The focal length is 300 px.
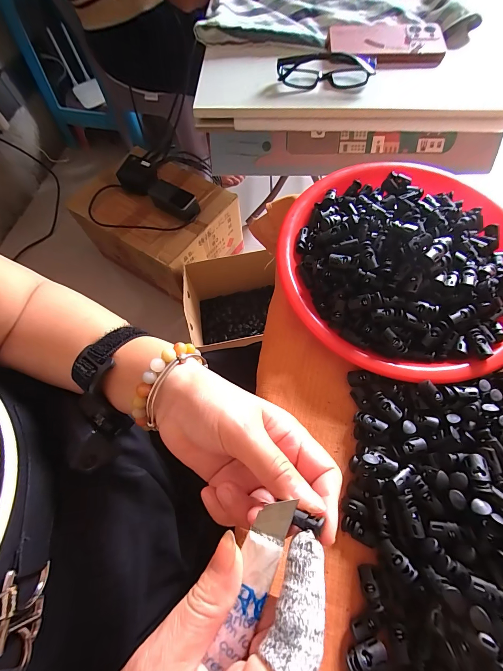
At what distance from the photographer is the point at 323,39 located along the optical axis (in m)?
0.489

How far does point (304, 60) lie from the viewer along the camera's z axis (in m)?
0.432

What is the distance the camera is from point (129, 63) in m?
0.761

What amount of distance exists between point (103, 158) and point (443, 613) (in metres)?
1.476

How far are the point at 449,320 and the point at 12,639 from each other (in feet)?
1.256

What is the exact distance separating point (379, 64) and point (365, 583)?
625 millimetres

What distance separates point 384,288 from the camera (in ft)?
0.867

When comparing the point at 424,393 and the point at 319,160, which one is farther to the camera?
the point at 319,160

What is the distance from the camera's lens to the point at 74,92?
3.741 feet

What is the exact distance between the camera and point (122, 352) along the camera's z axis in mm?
226

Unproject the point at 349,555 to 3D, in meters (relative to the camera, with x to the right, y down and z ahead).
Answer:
(0.076, 0.171, 0.223)

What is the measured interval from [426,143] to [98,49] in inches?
30.99

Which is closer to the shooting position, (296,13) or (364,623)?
(364,623)

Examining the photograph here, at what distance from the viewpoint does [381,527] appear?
8.33 inches

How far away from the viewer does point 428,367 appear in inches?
10.28

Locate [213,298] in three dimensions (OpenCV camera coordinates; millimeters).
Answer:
(-111, -105, 886)

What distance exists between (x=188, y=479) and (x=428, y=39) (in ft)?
2.303

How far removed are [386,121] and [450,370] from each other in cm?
37.5

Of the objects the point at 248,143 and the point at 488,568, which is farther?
the point at 248,143

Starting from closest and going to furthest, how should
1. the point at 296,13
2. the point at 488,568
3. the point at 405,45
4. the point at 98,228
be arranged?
the point at 488,568 < the point at 405,45 < the point at 296,13 < the point at 98,228

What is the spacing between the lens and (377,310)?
0.854 ft

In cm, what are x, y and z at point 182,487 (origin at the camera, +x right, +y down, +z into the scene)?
(-7.2, 15.9, 30.7)

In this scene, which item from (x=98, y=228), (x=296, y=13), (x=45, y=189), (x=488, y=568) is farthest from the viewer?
(x=45, y=189)
